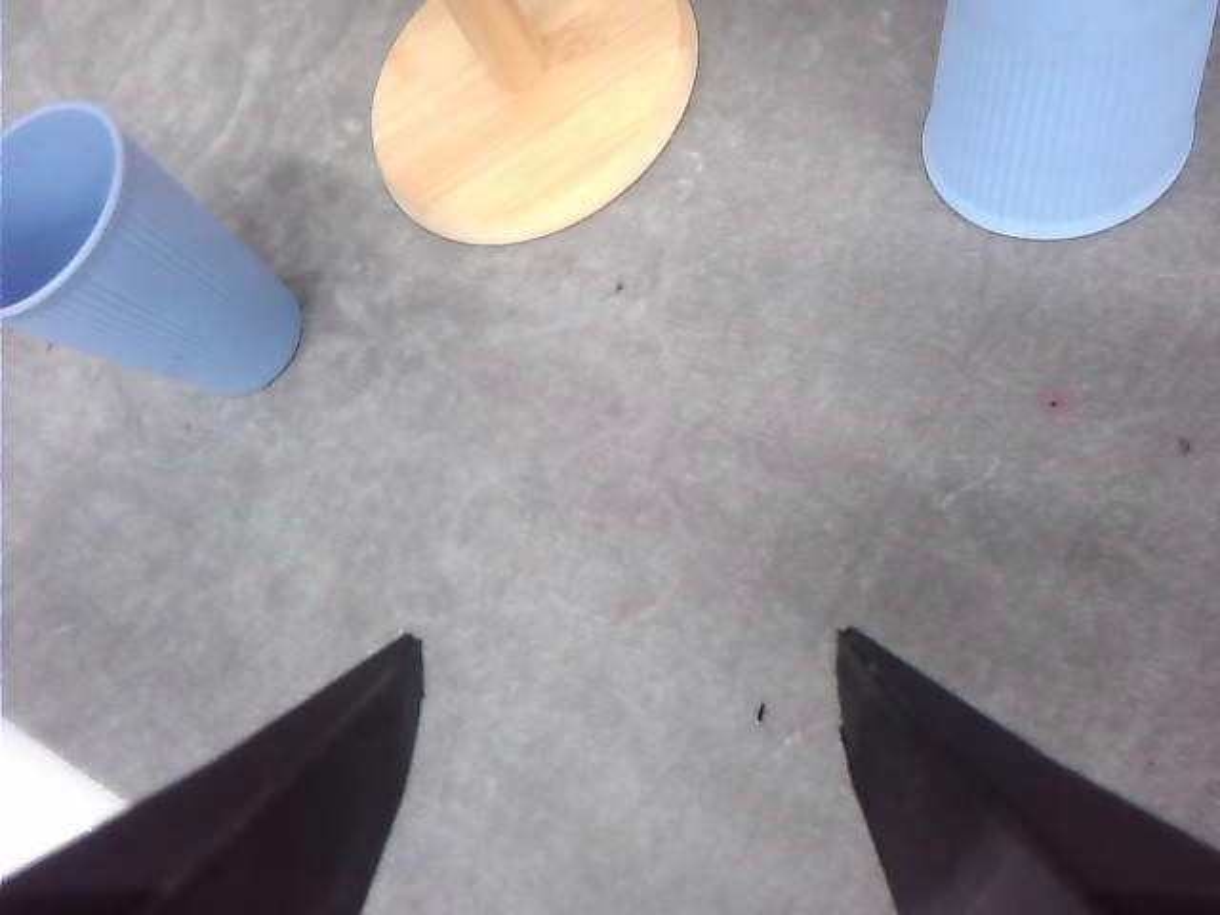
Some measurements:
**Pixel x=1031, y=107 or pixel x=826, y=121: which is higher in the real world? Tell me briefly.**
The one that's higher is pixel x=1031, y=107.

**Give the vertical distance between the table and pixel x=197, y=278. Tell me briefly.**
Pixel x=197, y=278 is 6.6 centimetres above the table.

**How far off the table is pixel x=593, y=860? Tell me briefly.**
Measured up from the table, pixel x=593, y=860 is at 0.0 centimetres.

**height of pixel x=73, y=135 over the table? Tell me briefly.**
Pixel x=73, y=135 is 10.3 centimetres above the table.

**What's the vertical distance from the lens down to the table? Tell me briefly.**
The camera is 28.2 centimetres above the table.

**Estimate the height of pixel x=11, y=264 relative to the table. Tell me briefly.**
Pixel x=11, y=264 is 8.8 centimetres above the table.

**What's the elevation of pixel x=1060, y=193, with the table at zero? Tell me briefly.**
Measured up from the table, pixel x=1060, y=193 is at 2.0 centimetres.

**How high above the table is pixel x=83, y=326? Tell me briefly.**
Relative to the table, the height of pixel x=83, y=326 is 9.1 centimetres.

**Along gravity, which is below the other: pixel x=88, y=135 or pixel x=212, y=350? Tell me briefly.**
Of pixel x=88, y=135 and pixel x=212, y=350, pixel x=212, y=350 is lower.

